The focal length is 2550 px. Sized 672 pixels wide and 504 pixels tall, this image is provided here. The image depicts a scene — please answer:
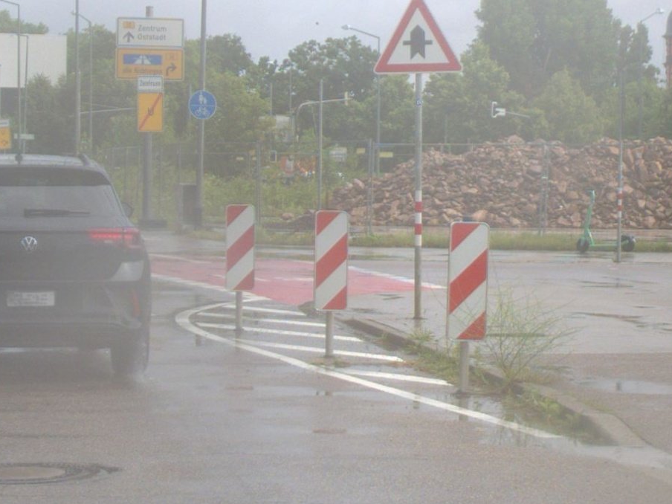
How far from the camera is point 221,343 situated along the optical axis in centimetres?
2257

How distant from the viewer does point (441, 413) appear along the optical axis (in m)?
16.3

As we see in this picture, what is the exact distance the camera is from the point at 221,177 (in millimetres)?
22655

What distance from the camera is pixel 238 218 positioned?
74.2 ft

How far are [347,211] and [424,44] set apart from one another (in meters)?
4.17

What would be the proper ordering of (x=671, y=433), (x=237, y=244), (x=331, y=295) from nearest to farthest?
1. (x=671, y=433)
2. (x=331, y=295)
3. (x=237, y=244)

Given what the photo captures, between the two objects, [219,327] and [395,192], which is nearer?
[395,192]

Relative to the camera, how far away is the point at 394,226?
1944 cm

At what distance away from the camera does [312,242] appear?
1942cm

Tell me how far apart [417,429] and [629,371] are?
5.10ft

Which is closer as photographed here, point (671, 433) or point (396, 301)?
point (671, 433)

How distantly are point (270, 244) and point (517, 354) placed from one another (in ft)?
13.0

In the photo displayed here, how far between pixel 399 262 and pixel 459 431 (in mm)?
3327

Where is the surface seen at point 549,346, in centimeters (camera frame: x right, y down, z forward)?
(161, 70, 1924)

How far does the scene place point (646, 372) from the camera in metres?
17.0

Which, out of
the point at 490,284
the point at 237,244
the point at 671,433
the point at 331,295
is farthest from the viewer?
the point at 237,244

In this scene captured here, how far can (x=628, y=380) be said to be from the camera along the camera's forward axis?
642 inches

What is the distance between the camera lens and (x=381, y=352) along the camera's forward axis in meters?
19.6

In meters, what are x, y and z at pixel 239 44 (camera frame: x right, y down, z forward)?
(-0.86, -1.85, 22.72)

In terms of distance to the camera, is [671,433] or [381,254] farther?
[381,254]

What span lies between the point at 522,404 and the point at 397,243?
11.0ft

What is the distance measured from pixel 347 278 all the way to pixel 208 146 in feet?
11.7

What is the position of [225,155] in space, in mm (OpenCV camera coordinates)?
(-980, -848, 22547)
